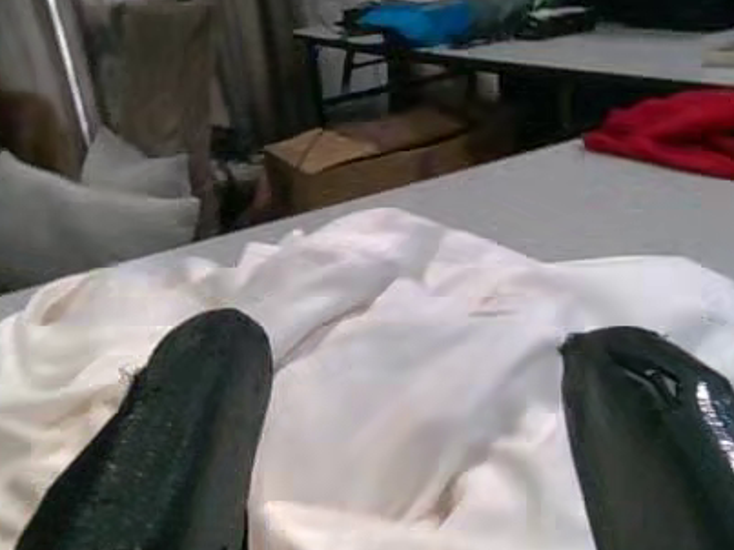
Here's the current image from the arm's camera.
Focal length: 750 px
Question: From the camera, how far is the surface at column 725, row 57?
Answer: 1015 millimeters.

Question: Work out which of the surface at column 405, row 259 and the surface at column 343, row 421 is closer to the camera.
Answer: The surface at column 343, row 421.

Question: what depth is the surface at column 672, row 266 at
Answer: 272 millimeters.

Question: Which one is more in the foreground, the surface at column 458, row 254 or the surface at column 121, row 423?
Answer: The surface at column 121, row 423.

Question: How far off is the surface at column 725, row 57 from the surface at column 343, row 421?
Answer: 1012 millimeters.

